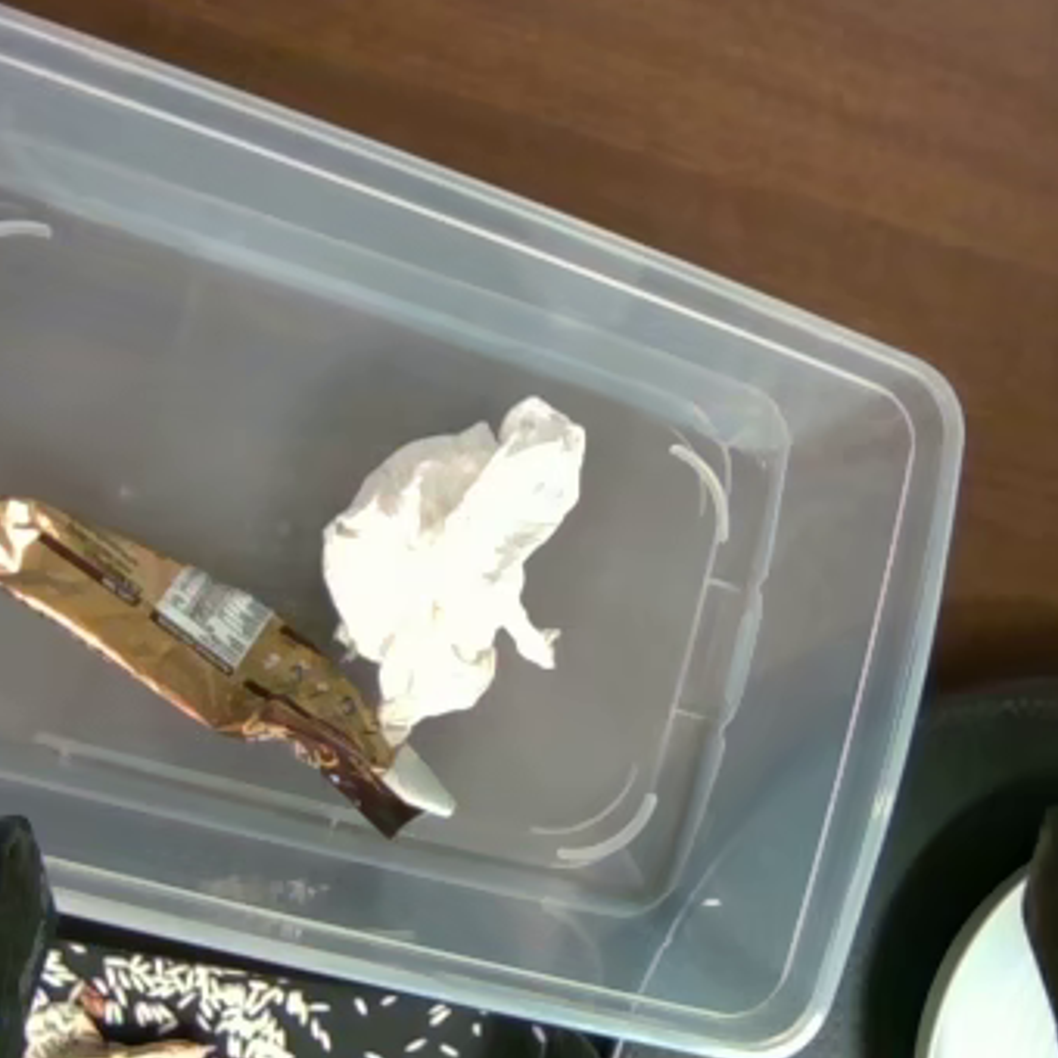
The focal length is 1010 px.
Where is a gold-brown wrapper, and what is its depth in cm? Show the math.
Pixel: (188, 633)
Edge pixels: (157, 693), (227, 587)
Apparent size = sqrt((227 - 157)**2 + (693 - 587)**2) = 127 px
True size ~ 3.7 cm
Distance from the camera = focal length * true size / apparent size = 1010 * 3.7 / 127 = 29.4 cm
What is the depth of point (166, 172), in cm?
30.0
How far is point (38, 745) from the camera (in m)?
0.310
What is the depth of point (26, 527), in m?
0.280
